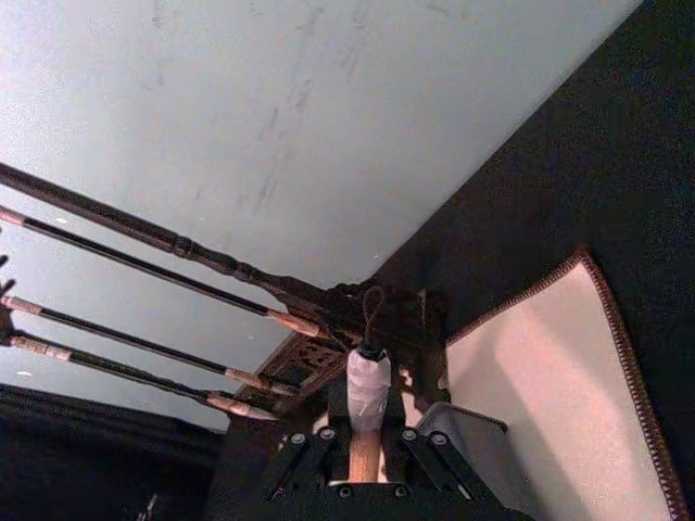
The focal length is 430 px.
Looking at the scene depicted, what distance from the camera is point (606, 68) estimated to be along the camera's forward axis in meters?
0.27

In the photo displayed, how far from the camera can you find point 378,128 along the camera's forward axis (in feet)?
1.21

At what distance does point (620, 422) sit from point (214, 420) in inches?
39.68

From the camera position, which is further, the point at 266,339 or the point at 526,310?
the point at 266,339

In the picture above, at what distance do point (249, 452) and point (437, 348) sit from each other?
53.8 cm

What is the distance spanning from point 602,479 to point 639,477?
16mm

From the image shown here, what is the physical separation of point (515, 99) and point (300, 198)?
8.62 inches

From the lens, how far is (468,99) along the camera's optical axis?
1.112 feet

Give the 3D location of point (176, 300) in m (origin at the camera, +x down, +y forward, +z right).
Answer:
(0.057, 0.622, -0.246)

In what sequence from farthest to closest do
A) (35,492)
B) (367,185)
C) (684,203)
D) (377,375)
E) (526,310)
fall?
(35,492) → (367,185) → (526,310) → (684,203) → (377,375)

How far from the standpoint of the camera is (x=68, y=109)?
382 millimetres

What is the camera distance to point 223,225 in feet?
1.59

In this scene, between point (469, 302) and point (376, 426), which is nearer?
point (376, 426)

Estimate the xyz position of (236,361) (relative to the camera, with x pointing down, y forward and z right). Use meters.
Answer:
(0.181, 0.766, -0.195)

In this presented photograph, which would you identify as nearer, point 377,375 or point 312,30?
point 377,375

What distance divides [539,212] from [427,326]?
11.4 centimetres

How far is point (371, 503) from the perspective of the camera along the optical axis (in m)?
0.10

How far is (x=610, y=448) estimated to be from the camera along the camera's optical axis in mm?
184

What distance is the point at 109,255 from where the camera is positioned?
0.26m

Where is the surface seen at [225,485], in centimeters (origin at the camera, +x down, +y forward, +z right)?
(42.5, 80.1, -22.6)

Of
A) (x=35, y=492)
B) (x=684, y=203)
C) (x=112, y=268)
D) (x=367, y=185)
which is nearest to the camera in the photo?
(x=684, y=203)

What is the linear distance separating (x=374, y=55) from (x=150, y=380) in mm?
360

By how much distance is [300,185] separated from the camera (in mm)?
427
